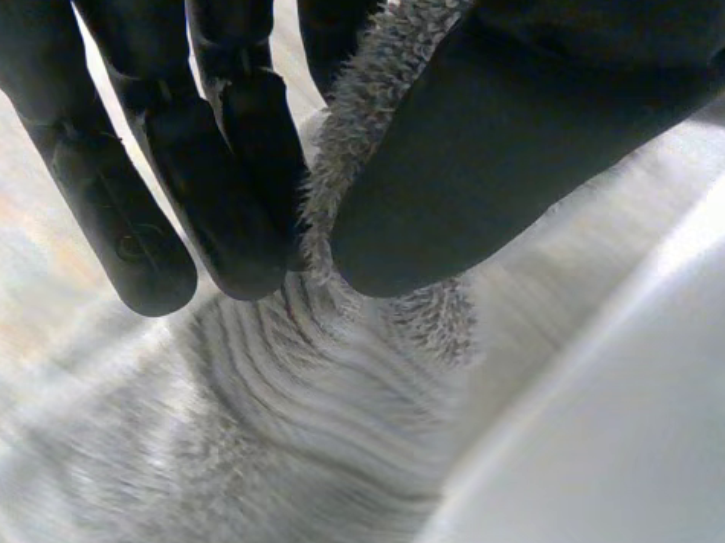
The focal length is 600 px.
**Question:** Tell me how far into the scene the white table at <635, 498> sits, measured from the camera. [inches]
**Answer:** 23

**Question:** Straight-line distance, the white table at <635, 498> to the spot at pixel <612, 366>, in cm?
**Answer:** 13

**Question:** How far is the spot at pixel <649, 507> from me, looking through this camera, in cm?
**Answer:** 58

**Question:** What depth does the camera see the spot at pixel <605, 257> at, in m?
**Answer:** 0.64

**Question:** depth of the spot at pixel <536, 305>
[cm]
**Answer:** 62

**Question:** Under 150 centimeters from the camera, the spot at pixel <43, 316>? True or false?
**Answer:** true

